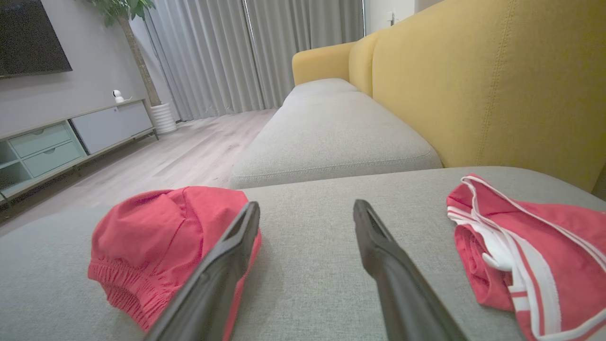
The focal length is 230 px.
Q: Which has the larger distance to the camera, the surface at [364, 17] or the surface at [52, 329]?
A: the surface at [364, 17]
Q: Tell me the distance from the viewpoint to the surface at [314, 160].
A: 0.58 meters
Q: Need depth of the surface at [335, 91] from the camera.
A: 1.51 meters
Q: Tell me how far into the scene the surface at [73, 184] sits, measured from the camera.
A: 1.84 meters
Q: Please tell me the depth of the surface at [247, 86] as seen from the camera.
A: 3.50 meters
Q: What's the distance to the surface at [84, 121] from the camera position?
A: 1.91 meters
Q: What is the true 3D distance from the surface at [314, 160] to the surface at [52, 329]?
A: 0.50 meters
